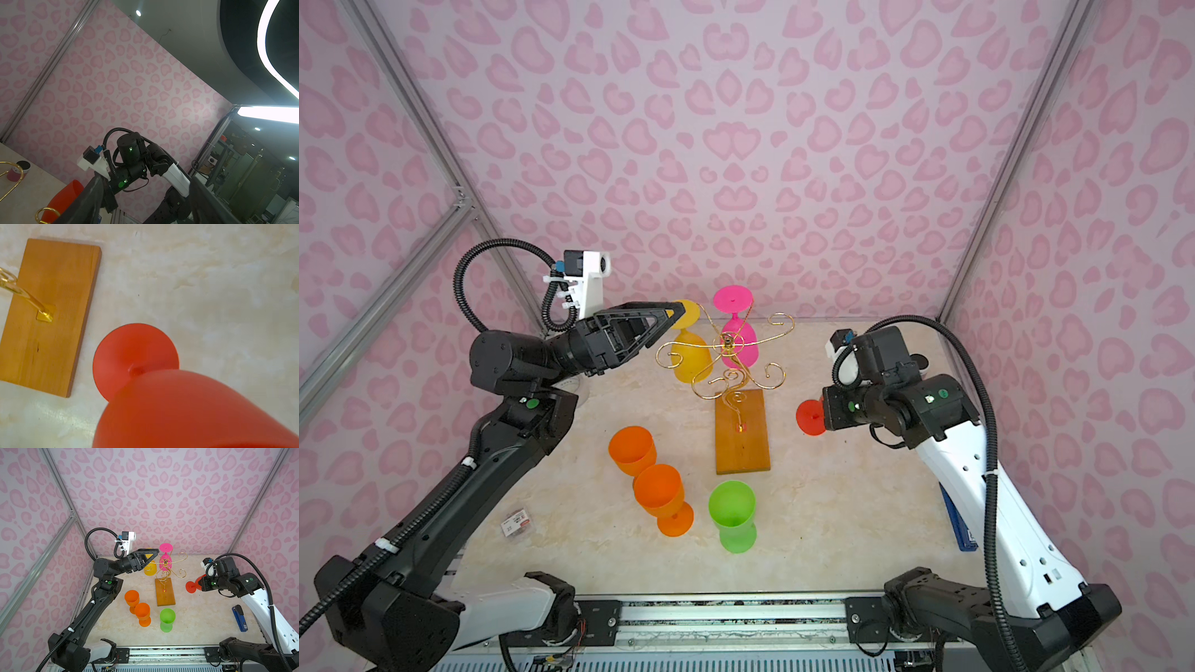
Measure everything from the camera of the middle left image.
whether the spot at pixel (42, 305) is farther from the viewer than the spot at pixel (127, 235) no
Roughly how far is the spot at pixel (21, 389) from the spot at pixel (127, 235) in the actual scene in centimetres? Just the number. 27.3
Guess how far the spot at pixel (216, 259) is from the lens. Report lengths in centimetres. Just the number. 40.5
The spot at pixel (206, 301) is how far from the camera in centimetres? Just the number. 39.3
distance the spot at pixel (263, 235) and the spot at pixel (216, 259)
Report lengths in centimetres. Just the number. 6.7
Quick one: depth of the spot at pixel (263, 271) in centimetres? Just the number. 40.2
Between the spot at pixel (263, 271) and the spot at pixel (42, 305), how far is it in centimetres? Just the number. 30.1
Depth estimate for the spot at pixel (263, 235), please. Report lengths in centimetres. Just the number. 41.3
